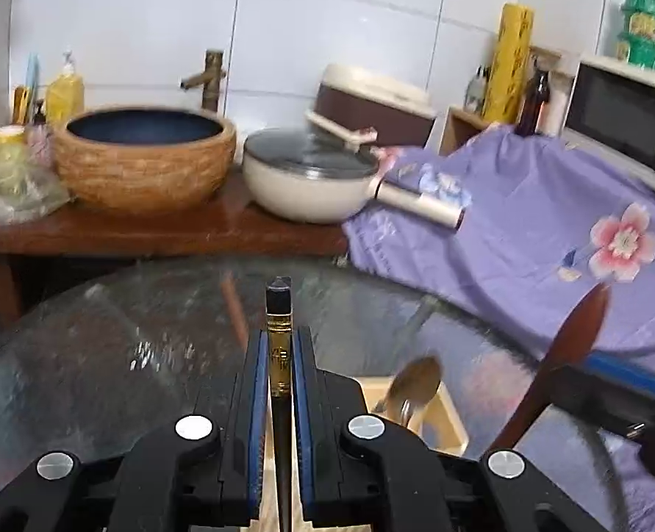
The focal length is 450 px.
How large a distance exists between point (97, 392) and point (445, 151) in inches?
49.12

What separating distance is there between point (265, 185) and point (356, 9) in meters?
0.63

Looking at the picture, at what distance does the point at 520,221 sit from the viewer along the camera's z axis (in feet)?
3.11

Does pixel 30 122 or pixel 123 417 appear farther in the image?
pixel 30 122

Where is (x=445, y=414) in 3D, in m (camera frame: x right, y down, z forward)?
(0.086, 0.108, 0.306)

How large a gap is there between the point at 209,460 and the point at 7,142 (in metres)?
0.98

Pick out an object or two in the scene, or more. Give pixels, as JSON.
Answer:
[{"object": "slim dark tapered chopstick", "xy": [279, 434]}]

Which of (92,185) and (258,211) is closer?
(92,185)

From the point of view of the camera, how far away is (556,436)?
491mm

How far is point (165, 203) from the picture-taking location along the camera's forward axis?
784 mm

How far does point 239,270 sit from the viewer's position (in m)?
0.72

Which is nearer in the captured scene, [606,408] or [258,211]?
[606,408]

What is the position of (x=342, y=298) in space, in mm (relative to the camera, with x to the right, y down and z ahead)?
(24, 51, 698)

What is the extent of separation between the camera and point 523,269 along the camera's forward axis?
2.802 feet

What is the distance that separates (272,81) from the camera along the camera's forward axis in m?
1.12

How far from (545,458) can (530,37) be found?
1.12 m

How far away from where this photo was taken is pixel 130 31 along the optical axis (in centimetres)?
93.1

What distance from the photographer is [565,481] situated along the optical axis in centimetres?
42.9
